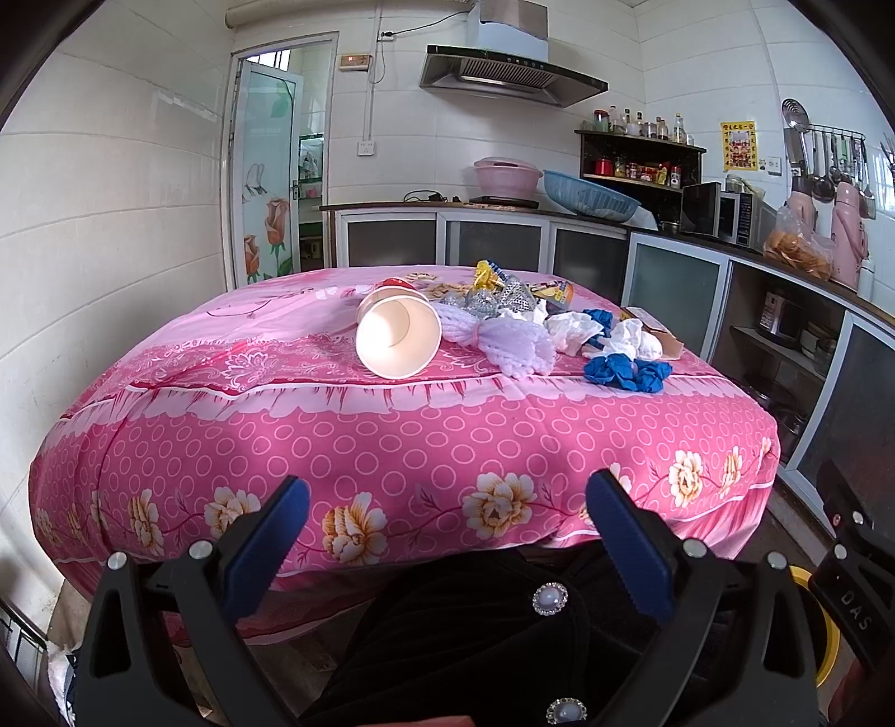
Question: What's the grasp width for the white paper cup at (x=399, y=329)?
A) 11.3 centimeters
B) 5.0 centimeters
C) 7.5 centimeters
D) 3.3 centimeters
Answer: C

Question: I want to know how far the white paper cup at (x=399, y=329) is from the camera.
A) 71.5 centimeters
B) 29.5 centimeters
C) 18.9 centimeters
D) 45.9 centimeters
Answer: B

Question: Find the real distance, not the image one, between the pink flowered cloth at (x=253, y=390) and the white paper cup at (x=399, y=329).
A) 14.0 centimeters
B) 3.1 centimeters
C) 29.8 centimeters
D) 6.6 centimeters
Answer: A

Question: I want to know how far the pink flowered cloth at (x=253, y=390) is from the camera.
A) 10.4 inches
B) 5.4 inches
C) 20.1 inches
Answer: A

